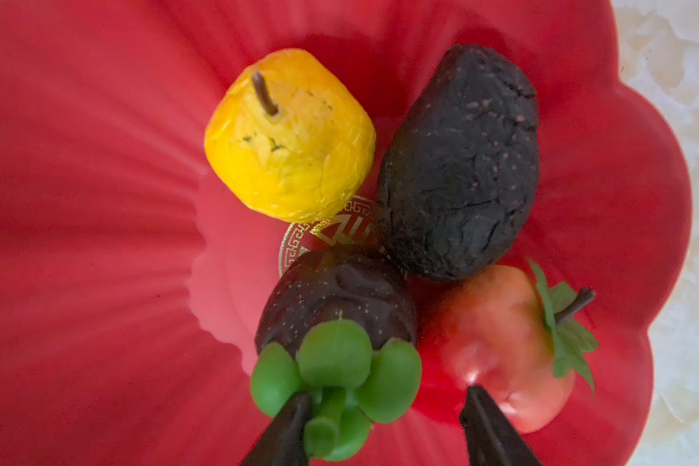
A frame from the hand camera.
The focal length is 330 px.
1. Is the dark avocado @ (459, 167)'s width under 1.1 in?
no
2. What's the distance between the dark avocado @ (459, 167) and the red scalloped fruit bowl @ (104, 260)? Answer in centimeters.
12.7
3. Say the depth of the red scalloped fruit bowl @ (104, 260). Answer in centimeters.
11.6
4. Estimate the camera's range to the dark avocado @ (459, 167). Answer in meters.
0.099
